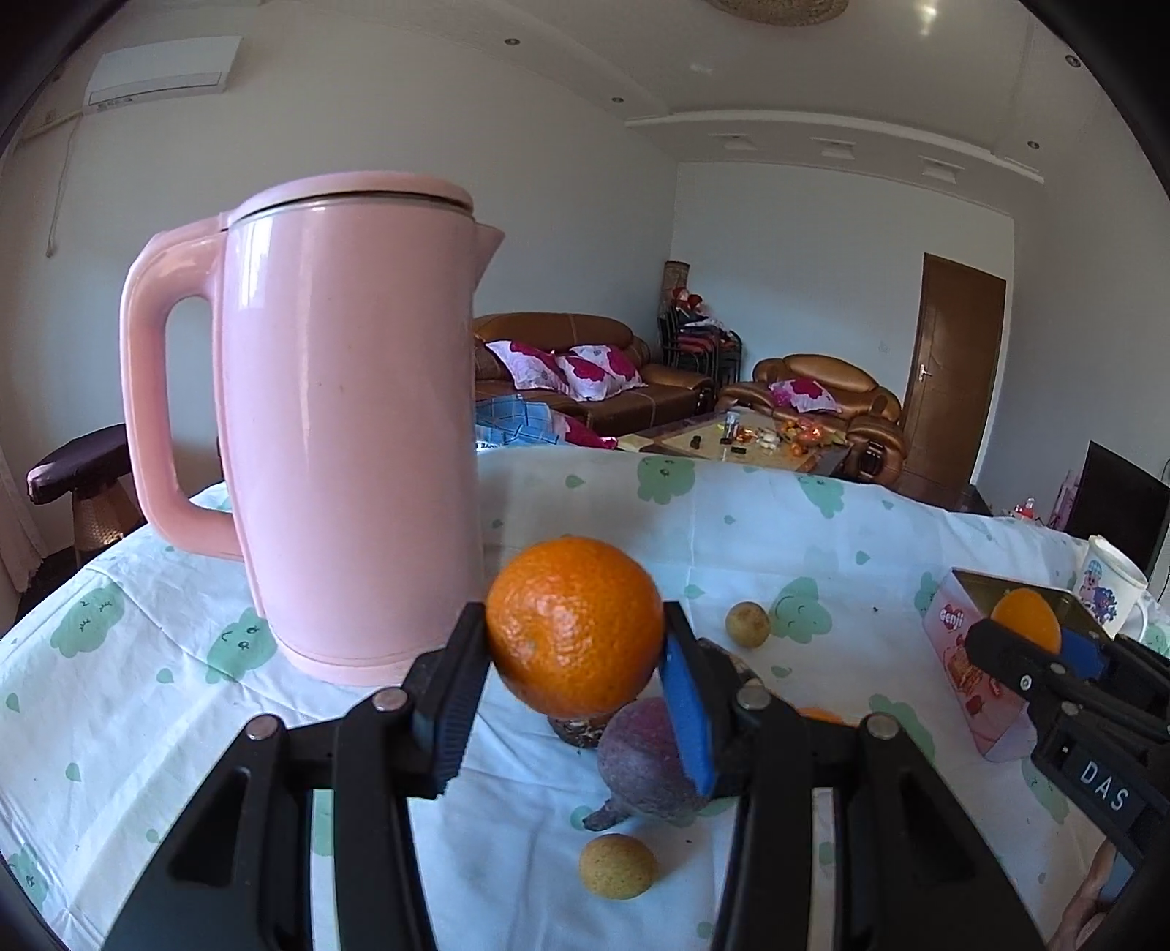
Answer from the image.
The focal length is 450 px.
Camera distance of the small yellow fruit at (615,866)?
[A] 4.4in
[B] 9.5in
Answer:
[A]
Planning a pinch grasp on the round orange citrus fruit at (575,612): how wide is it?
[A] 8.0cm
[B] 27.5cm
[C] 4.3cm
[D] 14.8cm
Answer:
[C]
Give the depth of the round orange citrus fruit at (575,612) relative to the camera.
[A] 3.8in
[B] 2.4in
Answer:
[A]
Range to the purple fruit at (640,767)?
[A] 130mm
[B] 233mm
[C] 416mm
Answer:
[A]
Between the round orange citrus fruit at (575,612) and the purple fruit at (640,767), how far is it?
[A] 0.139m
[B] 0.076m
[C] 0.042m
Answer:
[B]
